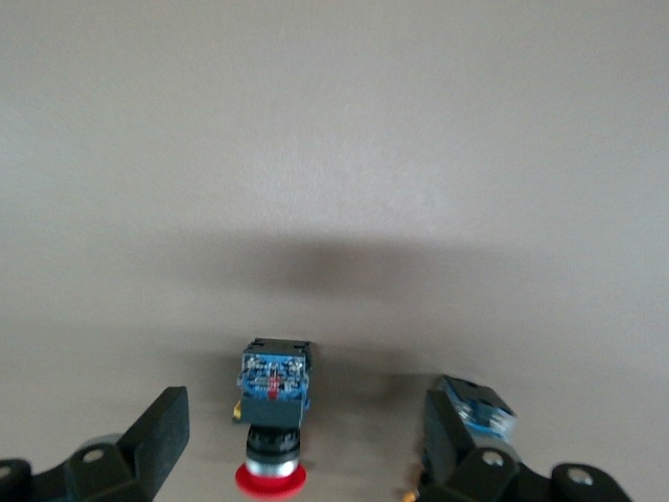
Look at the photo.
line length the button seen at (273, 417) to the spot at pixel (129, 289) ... 0.112 m
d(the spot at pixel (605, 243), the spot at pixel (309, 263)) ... 0.166 m
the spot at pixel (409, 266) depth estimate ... 0.229 m
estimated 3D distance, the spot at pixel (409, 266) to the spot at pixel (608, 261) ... 0.112 m
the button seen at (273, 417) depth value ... 0.209 m
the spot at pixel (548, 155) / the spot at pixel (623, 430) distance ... 0.166 m
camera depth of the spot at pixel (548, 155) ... 0.221 m
